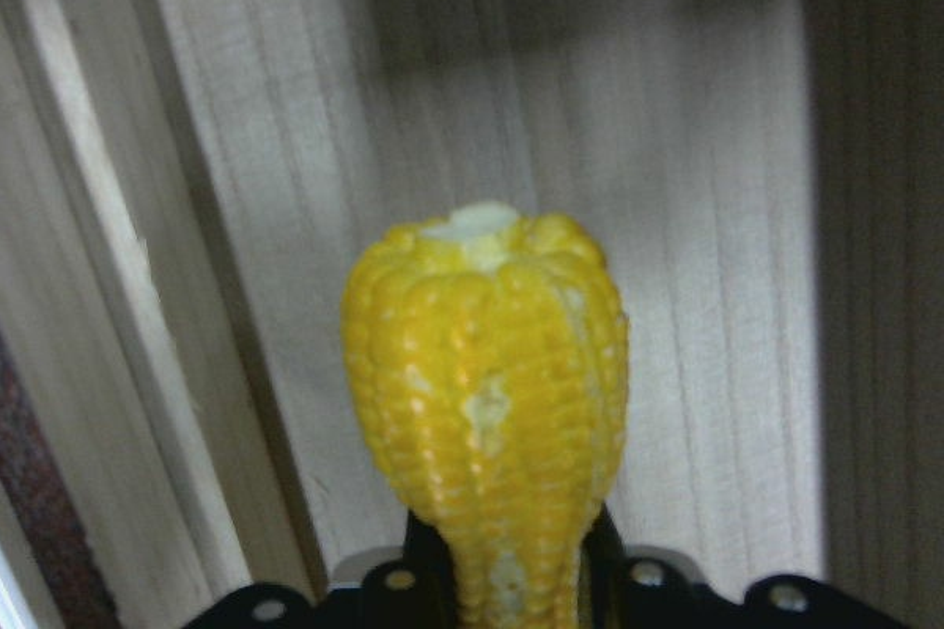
[request] How should I move — left/right, up/down — so the gripper aims at the corn located at (483, 321)?
[reply] left: 1cm, up: 5cm
